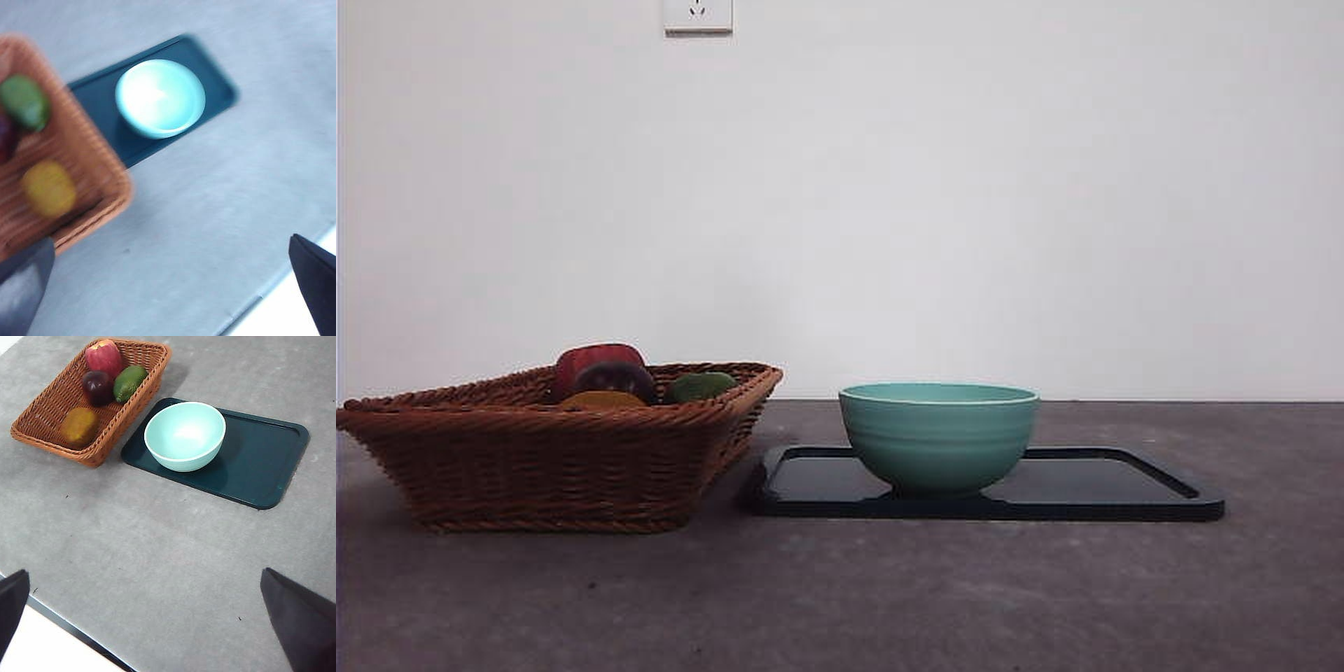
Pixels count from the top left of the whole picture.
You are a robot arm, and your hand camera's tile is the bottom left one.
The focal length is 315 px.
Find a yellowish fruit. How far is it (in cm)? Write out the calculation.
Location: (79, 426)
Opposite edges: (69, 443), (91, 408)
Span in pixels = sqrt((91 - 69)^2 + (443 - 408)^2) = 41 px
Actual span ≈ 7.3 cm
Depth = focal length * actual span / span in pixels = 315 * 7.3 / 41 = 56.1 cm
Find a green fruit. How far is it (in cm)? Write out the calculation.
Location: (128, 380)
Opposite edges: (115, 397), (141, 365)
Span in pixels = sqrt((141 - 115)^2 + (397 - 365)^2) = 41 px
Actual span ≈ 7.5 cm
Depth = focal length * actual span / span in pixels = 315 * 7.5 / 41 = 57.6 cm
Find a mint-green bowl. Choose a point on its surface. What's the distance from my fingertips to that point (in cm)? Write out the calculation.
Where the fingertips would meet: at (147, 578), depth ≈ 12.3 cm
Mint-green bowl: at (184, 434), depth ≈ 51.4 cm
Ahead = object depth - fingertip depth = 51.4 - 12.3 = 39.1 cm
Right of the fingertips ≈ 6.4 cm
Down from the fingertips ≈ -14.1 cm
Distance = sqrt(ahead^2 + right^2 + down^2) = sqrt(39.1^2 + 6.4^2 + (-14.1)^2) = 42.1 cm
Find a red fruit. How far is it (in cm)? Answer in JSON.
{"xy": [102, 355], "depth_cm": 59.1}
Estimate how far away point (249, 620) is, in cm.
36.1
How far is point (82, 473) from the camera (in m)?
0.546
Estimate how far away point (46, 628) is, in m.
0.411
